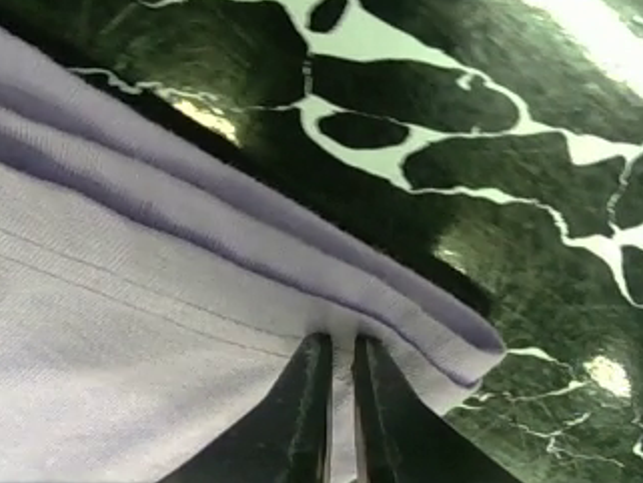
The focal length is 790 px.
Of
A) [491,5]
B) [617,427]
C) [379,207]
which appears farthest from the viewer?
[617,427]

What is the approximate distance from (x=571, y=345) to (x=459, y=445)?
0.066 m

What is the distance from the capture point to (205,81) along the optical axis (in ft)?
0.402

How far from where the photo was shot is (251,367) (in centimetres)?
14.9

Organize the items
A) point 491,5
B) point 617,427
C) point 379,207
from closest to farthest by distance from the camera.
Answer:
point 491,5
point 379,207
point 617,427

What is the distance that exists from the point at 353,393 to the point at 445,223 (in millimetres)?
34

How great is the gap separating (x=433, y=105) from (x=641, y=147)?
35mm

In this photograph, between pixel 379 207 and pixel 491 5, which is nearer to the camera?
pixel 491 5

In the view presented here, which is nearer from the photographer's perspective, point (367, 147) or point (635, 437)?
point (367, 147)

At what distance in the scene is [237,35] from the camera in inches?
4.66

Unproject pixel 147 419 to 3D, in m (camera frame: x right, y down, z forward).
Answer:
(-0.035, 0.036, 0.160)

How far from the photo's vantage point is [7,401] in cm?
15.6

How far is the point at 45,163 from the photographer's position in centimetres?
12.6

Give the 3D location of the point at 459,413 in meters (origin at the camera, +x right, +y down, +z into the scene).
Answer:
(0.029, 0.036, 0.162)

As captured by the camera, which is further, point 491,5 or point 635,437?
point 635,437

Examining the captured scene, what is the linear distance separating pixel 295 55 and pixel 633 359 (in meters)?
0.089

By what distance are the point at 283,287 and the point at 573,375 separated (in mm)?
62

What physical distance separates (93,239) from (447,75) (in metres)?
0.064

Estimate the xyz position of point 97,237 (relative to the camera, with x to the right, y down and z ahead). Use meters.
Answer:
(-0.038, -0.001, 0.133)

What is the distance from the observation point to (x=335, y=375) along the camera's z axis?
0.486 feet

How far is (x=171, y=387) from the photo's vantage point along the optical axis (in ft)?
0.505

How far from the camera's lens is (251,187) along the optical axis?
0.430ft

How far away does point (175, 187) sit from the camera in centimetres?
12.9
